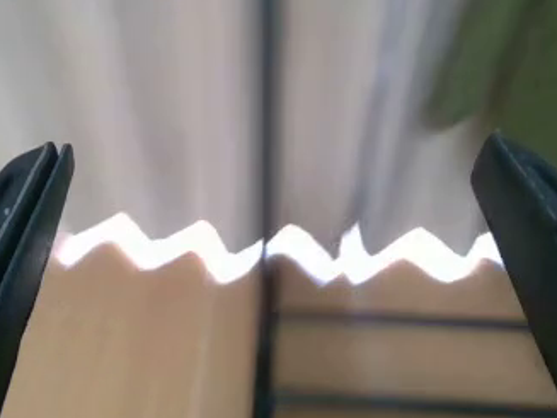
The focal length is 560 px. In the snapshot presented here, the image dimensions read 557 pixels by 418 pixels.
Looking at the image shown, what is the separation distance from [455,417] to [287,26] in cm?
71.0

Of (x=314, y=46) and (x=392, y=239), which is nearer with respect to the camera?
(x=314, y=46)

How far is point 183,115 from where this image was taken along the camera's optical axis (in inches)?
37.51

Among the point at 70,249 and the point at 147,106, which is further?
the point at 70,249

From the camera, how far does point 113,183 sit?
1.119 m

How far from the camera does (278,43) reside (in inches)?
33.39

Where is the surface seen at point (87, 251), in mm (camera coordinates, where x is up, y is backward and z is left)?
(-94, -1216, 426)

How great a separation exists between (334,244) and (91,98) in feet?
1.823

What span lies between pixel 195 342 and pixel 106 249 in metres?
0.307

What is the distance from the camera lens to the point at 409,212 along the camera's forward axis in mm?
1095

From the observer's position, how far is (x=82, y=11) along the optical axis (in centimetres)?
78.9

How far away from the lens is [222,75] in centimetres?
86.1

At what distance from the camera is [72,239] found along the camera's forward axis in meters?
1.224

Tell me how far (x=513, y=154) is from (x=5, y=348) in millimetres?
134

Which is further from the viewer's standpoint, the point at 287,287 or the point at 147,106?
the point at 287,287

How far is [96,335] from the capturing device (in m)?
1.093

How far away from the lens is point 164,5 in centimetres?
77.9

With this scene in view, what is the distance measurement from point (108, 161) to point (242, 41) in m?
0.410

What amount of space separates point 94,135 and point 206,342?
0.449 meters

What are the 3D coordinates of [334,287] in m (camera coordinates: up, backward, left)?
(-0.156, -1.150, -0.110)

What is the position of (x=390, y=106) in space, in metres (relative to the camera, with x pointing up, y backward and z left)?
(0.156, -0.856, -0.168)
